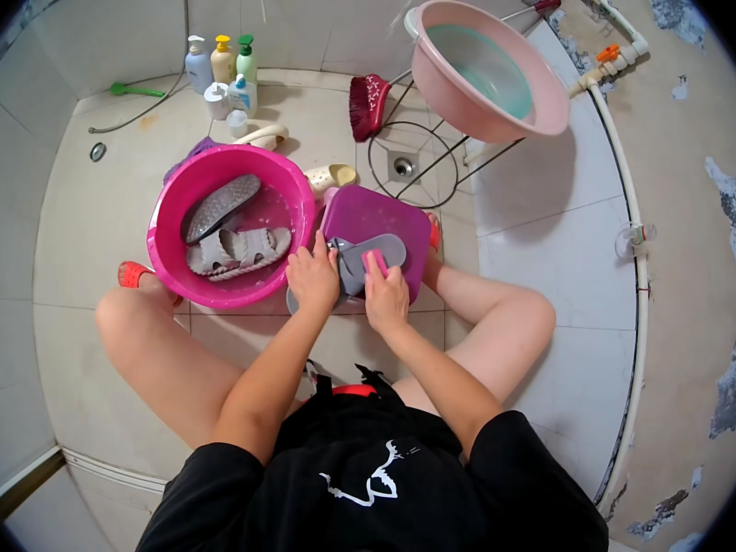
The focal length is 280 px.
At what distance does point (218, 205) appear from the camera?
2.191 feet

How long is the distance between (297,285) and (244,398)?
0.24 meters

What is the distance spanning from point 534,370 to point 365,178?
0.82 meters

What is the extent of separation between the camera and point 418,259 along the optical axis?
2.012 ft

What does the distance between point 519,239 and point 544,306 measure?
41.9cm

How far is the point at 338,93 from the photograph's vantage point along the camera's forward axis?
0.90 metres

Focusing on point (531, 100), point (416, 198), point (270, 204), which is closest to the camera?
point (531, 100)

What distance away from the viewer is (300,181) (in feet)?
2.05

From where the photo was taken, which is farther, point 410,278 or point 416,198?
point 416,198

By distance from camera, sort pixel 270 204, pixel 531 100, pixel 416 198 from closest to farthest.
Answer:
pixel 531 100 → pixel 270 204 → pixel 416 198

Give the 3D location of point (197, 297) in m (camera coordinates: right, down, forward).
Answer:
(-0.377, 0.048, 0.543)

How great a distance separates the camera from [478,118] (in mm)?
405

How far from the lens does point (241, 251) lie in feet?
2.18

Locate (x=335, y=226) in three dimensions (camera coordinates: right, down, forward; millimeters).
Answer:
(-67, -102, 576)

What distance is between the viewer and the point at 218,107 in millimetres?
707

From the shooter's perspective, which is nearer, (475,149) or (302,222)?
(302,222)

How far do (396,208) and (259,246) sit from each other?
0.35 m

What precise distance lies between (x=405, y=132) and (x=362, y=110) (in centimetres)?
18.9

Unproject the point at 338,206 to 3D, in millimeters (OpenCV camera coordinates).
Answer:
(-61, -148, 585)

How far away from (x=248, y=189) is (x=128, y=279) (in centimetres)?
44.9

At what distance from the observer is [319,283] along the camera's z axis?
1.594 ft

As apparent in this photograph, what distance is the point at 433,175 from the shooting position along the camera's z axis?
3.255 feet

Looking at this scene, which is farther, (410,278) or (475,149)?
(475,149)
